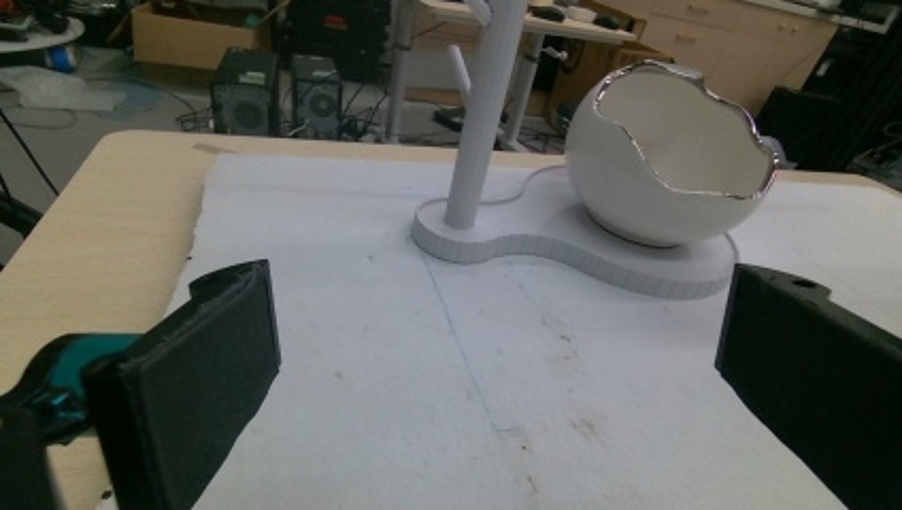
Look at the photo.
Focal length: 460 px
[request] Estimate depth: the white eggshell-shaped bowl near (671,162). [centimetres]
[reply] 37.0
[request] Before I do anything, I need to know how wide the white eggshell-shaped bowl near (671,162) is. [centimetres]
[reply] 12.5
